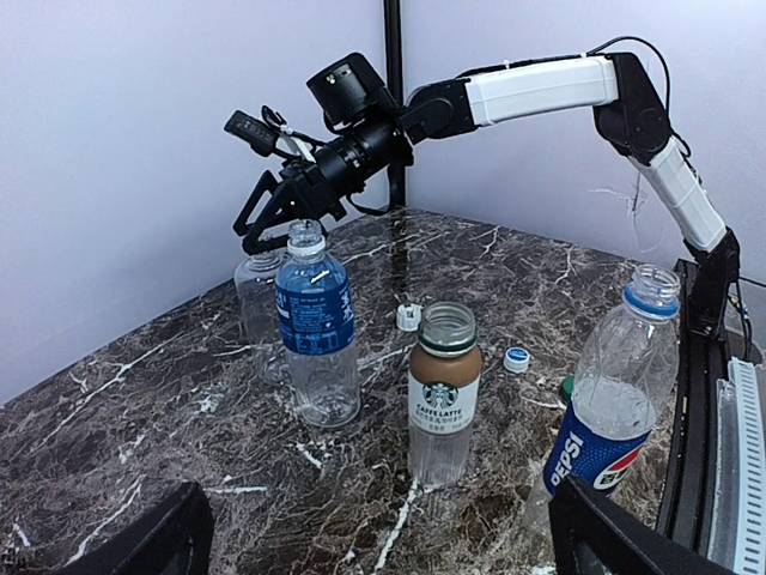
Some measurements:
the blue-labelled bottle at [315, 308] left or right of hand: Left
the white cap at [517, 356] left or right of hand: Right
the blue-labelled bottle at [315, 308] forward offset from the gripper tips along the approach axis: 23cm
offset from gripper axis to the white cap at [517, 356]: 17cm right, then 17cm down
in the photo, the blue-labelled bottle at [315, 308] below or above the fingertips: Above
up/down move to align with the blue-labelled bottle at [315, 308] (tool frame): 6cm down
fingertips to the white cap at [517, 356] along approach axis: 33cm
